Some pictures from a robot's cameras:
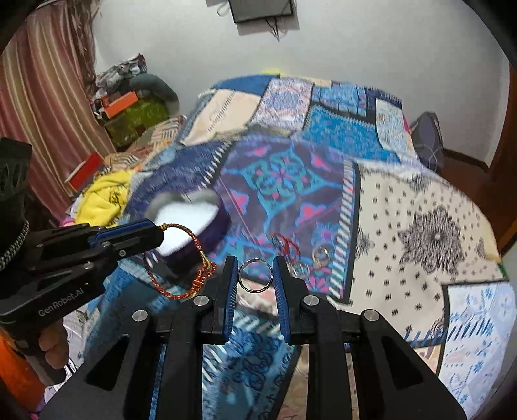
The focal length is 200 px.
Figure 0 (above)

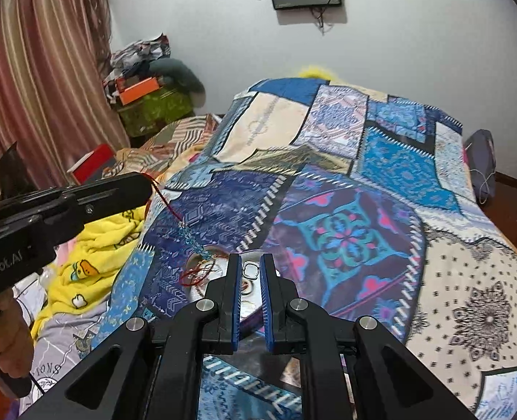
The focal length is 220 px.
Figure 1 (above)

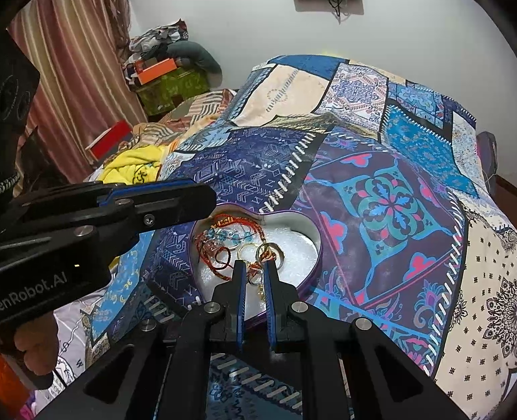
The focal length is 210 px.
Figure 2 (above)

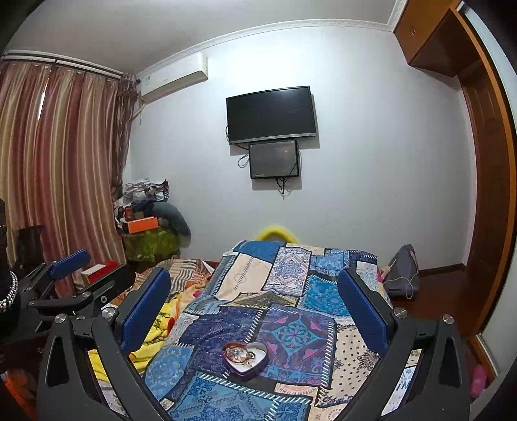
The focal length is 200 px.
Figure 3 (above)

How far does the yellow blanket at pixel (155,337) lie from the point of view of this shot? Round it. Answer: around 52 centimetres
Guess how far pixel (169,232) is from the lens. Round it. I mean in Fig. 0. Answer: around 21 centimetres
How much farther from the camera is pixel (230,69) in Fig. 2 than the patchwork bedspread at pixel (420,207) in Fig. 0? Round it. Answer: 117 centimetres
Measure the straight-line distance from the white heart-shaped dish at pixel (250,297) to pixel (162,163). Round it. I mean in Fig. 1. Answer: around 81 centimetres
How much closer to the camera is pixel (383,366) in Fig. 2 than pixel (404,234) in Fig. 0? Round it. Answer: 14 centimetres
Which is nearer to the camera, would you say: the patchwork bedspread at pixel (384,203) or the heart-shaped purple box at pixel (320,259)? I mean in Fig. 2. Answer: the heart-shaped purple box
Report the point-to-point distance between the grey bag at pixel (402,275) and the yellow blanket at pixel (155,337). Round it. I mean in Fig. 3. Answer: around 164 centimetres
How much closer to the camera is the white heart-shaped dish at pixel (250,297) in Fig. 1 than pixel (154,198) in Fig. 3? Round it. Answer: 155 centimetres
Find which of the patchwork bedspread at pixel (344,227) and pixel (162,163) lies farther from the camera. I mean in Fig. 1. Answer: pixel (162,163)
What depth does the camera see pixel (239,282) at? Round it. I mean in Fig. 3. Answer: around 81 centimetres
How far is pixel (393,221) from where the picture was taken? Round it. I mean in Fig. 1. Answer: around 25 centimetres
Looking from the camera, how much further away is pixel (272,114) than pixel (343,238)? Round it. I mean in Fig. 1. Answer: around 36 centimetres
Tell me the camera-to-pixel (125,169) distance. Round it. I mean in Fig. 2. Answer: around 42 centimetres
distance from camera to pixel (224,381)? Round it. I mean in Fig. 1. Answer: around 16 centimetres
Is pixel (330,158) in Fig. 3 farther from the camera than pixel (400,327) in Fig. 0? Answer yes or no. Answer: yes
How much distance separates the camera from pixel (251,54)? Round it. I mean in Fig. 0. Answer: around 108 centimetres
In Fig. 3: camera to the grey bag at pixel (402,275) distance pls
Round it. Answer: around 118 centimetres
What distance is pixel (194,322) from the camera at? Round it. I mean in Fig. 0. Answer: around 6 centimetres
